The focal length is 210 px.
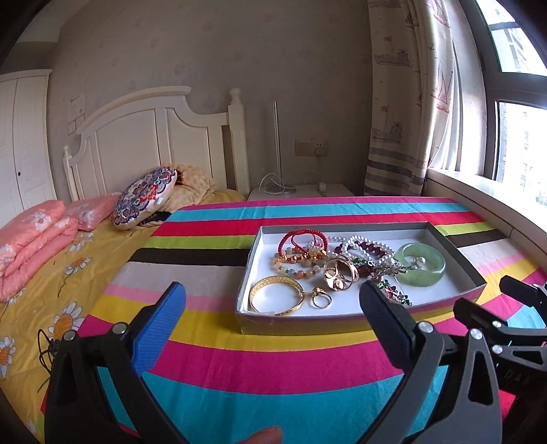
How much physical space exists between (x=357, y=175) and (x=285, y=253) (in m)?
1.01

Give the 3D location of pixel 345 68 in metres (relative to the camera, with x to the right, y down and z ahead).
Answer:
(0.390, -0.841, 0.858)

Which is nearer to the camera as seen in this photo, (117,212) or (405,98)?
(405,98)

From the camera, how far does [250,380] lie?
0.14 metres

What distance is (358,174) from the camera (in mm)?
1123

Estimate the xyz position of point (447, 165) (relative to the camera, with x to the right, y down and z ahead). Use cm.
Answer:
(68.8, -23.7, 59.8)

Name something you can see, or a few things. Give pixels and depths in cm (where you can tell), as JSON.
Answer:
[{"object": "yellow sheet", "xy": [61, 273]}, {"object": "round cushion", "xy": [146, 197], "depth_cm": 72.8}, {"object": "striped bedspread", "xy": [273, 369], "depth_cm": 14.9}]

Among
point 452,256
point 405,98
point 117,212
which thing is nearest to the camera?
point 452,256

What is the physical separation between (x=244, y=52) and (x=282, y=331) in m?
1.23

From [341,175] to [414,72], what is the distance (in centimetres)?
70.8

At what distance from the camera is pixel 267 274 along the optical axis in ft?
0.85

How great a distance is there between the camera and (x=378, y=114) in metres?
0.75

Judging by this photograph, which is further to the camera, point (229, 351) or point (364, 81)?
point (364, 81)

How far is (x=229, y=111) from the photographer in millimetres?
953

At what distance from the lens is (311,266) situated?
10.61 inches

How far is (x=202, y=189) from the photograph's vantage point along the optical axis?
1006mm

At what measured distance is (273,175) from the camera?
110.7 centimetres

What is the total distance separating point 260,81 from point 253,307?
3.610 feet
